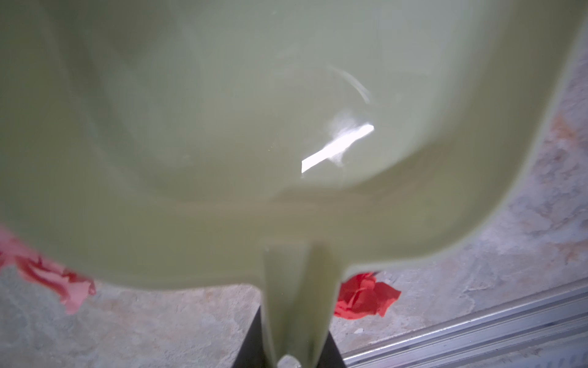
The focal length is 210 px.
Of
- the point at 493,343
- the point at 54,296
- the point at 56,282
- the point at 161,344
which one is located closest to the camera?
the point at 56,282

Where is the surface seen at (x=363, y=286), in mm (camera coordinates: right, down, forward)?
(51, 55, 132)

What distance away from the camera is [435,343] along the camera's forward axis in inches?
7.51

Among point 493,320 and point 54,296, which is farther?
point 493,320

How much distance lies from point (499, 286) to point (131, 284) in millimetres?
262

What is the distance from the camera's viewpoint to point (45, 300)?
14.0 cm

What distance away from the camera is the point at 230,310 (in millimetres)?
157

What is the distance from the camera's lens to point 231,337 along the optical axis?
17.1 centimetres

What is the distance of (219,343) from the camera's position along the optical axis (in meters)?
0.174

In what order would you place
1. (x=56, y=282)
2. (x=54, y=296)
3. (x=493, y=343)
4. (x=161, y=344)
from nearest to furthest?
(x=56, y=282)
(x=54, y=296)
(x=161, y=344)
(x=493, y=343)

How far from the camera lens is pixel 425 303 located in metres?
0.169

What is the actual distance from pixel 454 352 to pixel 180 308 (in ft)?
0.842

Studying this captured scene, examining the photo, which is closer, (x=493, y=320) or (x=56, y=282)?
(x=56, y=282)

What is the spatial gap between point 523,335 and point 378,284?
18.4 cm

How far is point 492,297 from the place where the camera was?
0.562 ft

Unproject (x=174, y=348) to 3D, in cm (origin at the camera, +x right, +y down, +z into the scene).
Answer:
(-9.3, 12.0, 17.3)

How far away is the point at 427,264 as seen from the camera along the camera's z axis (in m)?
0.150

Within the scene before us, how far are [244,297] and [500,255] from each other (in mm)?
192

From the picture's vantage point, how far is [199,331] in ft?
0.542

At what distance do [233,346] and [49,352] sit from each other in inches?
5.81

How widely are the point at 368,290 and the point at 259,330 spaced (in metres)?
0.090

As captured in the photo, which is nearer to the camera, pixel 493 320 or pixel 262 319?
pixel 262 319

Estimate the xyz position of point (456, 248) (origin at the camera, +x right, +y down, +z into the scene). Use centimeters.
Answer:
(12.3, 3.5, 14.6)
